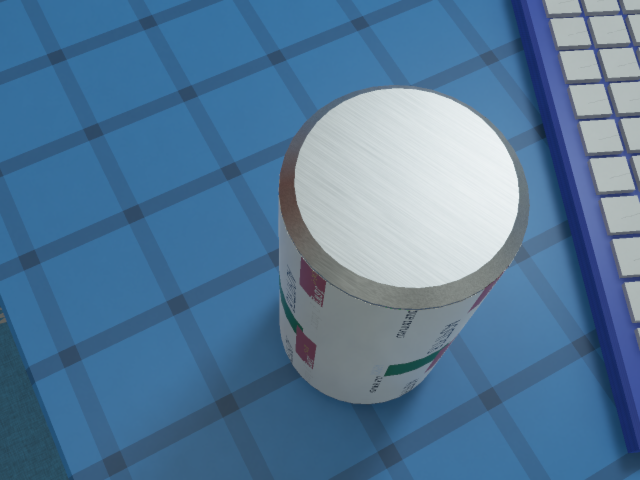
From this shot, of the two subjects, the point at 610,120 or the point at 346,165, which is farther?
the point at 610,120

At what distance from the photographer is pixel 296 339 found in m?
0.254

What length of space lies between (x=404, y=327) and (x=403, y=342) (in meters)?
0.014

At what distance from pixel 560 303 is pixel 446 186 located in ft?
0.469

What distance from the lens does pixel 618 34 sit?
13.72 inches

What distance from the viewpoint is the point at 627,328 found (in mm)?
293

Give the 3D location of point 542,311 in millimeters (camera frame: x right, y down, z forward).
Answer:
(92, 30, 309)

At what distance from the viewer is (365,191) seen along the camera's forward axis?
0.190 meters

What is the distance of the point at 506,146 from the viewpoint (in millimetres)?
198

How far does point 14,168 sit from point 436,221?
0.703ft

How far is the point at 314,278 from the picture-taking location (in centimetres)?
19.0

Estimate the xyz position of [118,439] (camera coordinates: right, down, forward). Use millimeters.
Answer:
(-76, 75, 280)

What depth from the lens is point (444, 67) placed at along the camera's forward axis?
0.357 meters

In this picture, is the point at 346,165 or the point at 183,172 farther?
the point at 183,172

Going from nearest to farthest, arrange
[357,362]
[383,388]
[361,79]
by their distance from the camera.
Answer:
[357,362], [383,388], [361,79]

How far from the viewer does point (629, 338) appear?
0.955ft

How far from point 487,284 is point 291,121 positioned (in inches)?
6.99
